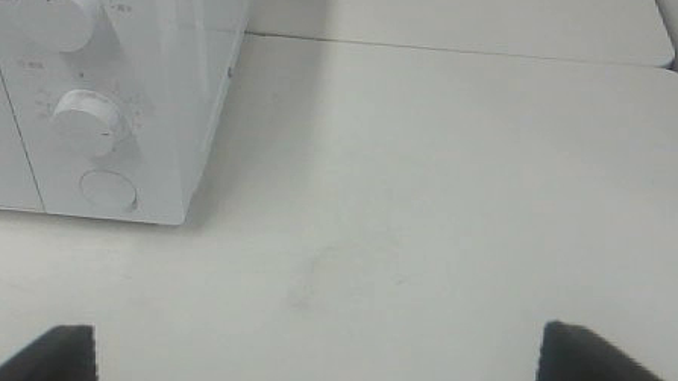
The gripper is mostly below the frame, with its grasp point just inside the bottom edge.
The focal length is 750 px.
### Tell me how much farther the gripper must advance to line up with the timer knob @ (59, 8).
26.7 centimetres

